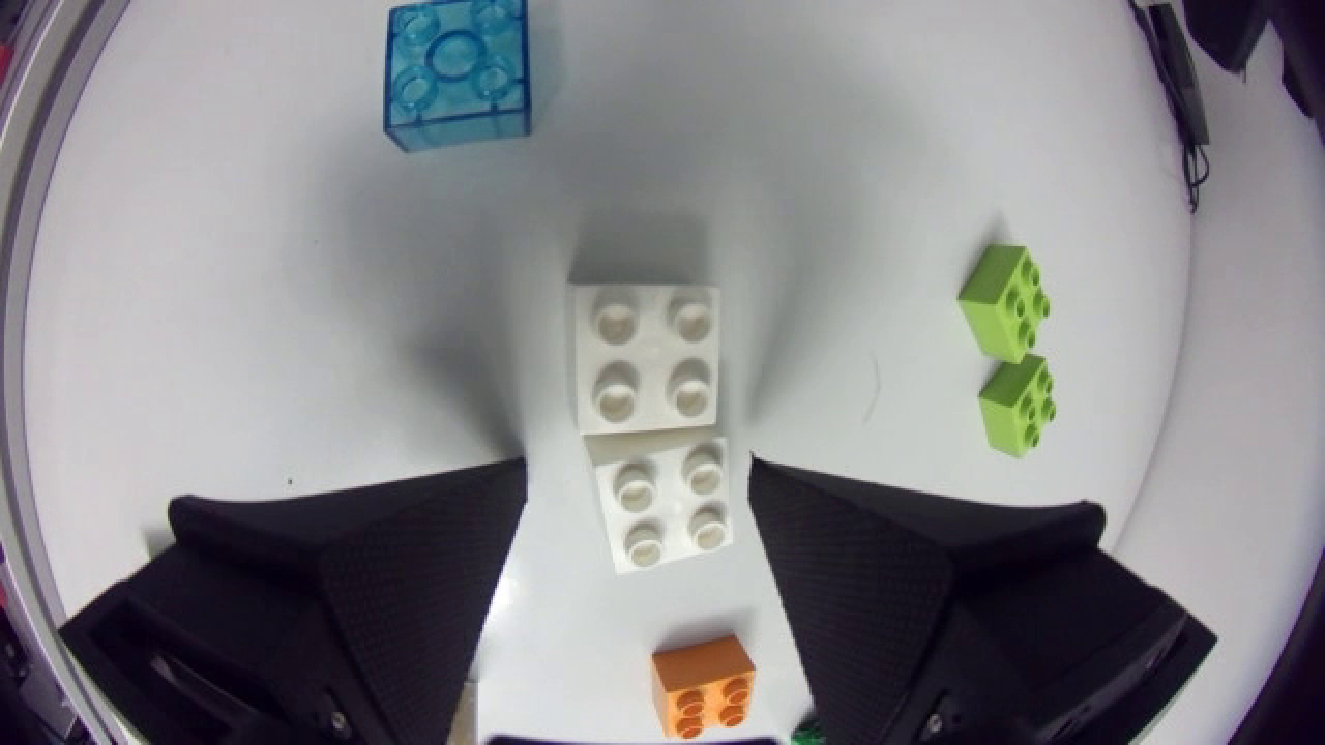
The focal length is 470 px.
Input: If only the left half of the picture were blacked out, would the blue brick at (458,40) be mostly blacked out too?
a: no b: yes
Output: b
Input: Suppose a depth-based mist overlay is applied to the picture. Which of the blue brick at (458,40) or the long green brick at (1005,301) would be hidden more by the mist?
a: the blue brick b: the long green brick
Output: b
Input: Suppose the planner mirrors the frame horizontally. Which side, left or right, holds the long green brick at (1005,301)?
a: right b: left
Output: b
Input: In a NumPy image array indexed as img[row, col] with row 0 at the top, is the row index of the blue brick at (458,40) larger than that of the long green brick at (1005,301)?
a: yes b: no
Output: b
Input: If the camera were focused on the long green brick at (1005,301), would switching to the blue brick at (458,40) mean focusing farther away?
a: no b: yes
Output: a
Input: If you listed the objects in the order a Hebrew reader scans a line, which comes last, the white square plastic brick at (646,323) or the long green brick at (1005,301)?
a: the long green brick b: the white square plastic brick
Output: b
